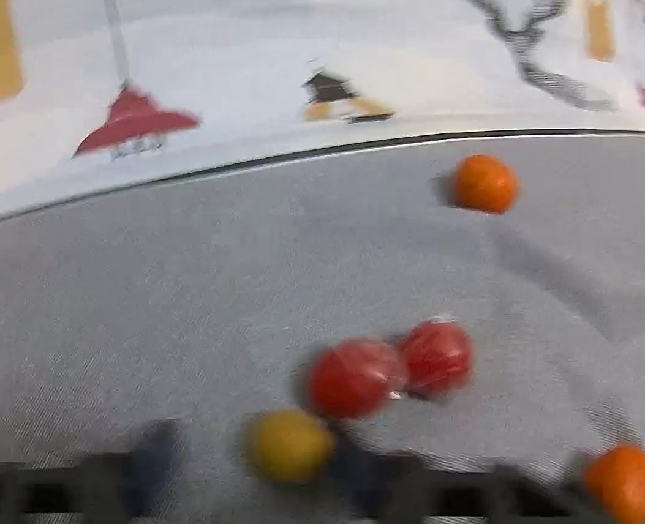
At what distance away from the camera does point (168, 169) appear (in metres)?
0.241

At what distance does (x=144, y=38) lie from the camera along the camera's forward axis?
268 mm

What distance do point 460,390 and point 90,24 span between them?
306 millimetres

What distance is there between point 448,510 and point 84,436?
0.131 m

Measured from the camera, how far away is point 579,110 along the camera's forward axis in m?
0.364

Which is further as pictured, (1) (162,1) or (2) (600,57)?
(2) (600,57)

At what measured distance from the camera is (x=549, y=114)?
34.7cm

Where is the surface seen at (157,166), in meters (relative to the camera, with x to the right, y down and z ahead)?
(-0.091, -0.056, 0.242)

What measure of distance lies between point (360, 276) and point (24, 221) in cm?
17.7

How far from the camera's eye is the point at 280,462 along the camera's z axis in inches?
5.42

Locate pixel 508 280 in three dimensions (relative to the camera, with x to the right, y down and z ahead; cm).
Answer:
(9.3, 0.7, 21.5)

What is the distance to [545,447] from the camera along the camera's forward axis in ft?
0.529

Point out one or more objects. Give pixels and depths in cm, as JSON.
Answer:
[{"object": "printed cloth", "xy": [209, 35], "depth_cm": 28.6}, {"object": "yellow fruit", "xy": [291, 445], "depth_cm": 13.9}, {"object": "grey cloth", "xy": [25, 372], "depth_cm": 15.4}]

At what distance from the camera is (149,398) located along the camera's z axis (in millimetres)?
157

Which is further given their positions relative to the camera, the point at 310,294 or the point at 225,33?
the point at 225,33

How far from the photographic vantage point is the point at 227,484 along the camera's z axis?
0.461ft

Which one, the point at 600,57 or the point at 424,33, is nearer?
the point at 424,33

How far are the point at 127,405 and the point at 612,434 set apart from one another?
21.0cm
